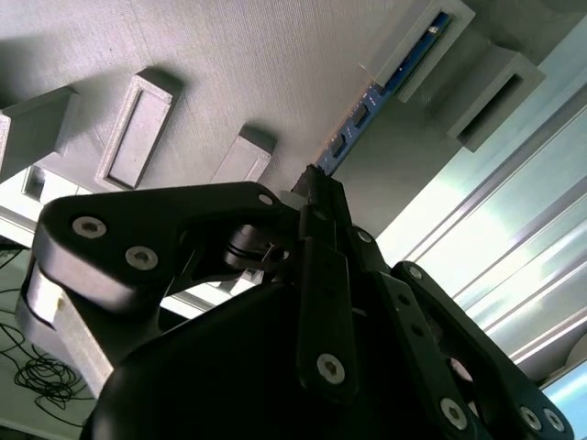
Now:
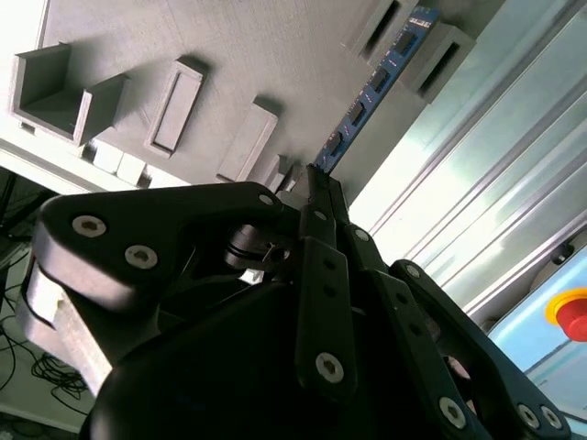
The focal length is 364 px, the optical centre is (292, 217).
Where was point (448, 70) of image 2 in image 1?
[505, 106]
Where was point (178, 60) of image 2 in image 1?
[140, 73]
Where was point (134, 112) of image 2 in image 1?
[84, 135]
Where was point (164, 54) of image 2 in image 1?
[123, 64]
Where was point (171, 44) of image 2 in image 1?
[133, 51]
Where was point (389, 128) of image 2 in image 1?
[413, 171]
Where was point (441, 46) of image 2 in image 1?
[499, 74]
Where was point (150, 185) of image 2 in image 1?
hidden
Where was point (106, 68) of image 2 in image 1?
[46, 77]
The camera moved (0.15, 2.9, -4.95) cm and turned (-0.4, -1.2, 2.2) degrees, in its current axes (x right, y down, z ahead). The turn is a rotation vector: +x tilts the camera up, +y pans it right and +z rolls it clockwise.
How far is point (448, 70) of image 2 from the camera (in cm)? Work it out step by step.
Same point in image 1: (505, 106)
Lens distortion: small
With the camera's turn undone = (505, 106) rotated by (0.4, 1.2, -2.2) degrees = (511, 93)
Parallax in x = 511 − 448 = 63 px
Pixels from centre = 511 − 292 = 219 px
Depth = (focal length × move right − pixels from centre × move ahead) / parallax = (364 × 0.15 − 219 × (-4.95)) / 63 = (54.6 − (-1084.05)) / 63 = 1138.65 / 63 = 18.1 cm
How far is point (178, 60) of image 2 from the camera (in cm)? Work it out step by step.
Same point in image 1: (140, 73)
Lens distortion: small
With the camera's turn undone = (140, 73) rotated by (0.4, 1.2, -2.2) degrees = (143, 77)
Parallax in x = 143 − 178 = -35 px
Pixels from centre = 143 − 292 = -149 px
Depth = (focal length × move right − pixels from centre × move ahead) / parallax = (364 × 0.15 − (-149) × (-4.95)) / (-35) = (54.6 − 737.55) / (-35) = -682.95 / (-35) = 19.5 cm
